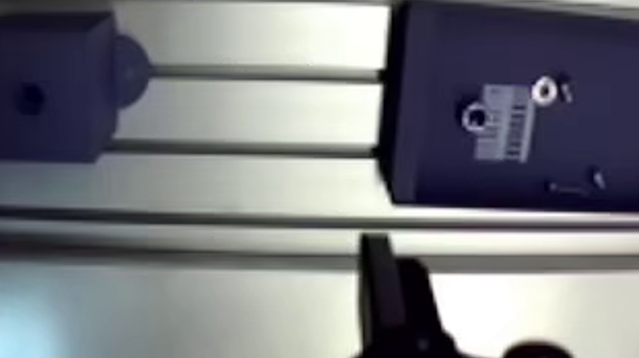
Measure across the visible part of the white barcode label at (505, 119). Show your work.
Actual span: about 5.0 cm
Edge pixels: (501, 161), (510, 86)
Apparent span = sqrt((510 - 501)^2 + (161 - 86)^2) = 76 px
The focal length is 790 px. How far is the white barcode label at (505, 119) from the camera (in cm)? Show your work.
Distance = focal length * actual span / apparent span = 790 * 5.0 / 76 = 52.0 cm
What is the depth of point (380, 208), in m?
0.520
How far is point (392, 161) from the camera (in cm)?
48.1
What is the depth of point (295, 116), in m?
0.501
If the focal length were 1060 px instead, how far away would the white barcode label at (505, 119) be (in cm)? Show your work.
Distance = focal length * actual span / apparent span = 1060 * 5.0 / 76 = 69.7 cm
